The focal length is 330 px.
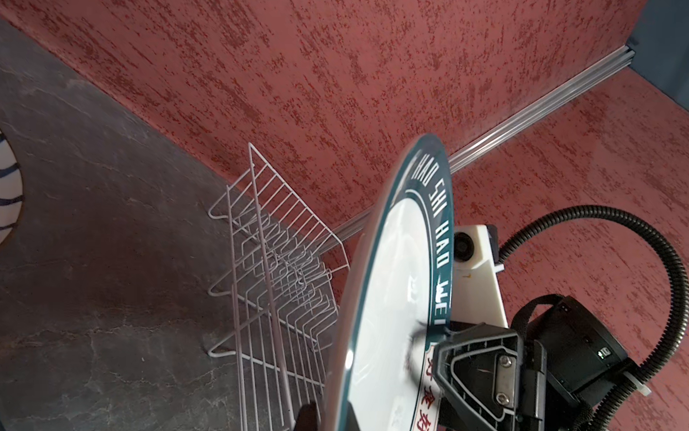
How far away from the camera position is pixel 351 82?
24.61 inches

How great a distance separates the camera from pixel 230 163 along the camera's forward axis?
0.660 metres

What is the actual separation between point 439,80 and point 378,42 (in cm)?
19.0

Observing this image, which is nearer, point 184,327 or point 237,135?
point 184,327

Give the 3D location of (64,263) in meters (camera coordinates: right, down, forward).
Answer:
(-0.248, 0.039, 0.274)

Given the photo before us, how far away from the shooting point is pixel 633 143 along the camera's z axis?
837mm

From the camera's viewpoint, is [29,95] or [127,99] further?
[127,99]

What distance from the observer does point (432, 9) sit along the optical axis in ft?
1.890

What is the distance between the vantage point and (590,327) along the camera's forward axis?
0.262 metres

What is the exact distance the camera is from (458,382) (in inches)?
6.99

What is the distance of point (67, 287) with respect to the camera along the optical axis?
265 millimetres

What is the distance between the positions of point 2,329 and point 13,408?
52mm

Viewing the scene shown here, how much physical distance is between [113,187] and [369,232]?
397mm

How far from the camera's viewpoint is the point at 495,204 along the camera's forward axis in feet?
2.964

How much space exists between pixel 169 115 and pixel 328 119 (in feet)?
0.960

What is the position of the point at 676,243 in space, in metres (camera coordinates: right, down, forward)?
(0.699, 0.058, 0.734)

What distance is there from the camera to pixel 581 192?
33.01 inches

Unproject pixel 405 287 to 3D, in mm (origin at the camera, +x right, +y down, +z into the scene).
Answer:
(34, 38, 183)

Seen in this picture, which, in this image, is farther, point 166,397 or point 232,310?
point 232,310

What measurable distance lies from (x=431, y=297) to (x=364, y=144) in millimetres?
601

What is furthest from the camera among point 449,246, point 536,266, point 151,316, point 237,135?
point 536,266

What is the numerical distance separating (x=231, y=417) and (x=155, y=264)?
7.35 inches

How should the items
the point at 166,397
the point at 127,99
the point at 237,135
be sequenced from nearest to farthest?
the point at 166,397 → the point at 127,99 → the point at 237,135
